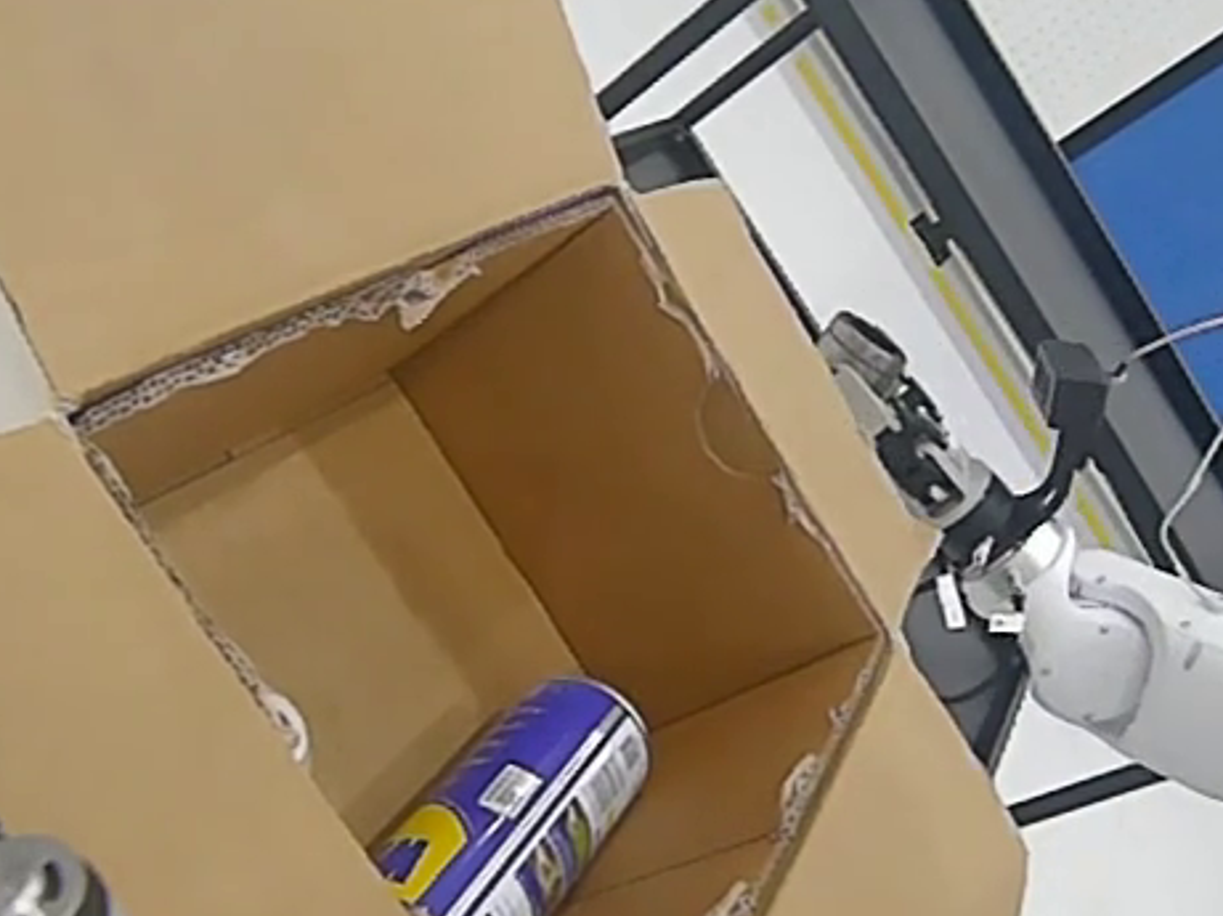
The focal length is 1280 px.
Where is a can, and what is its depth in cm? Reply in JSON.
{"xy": [500, 840], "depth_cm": 45.6}
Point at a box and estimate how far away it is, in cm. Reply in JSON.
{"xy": [404, 423], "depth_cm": 59.9}
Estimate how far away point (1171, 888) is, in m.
2.743
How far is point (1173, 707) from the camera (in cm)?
77.5
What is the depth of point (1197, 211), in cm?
298.8
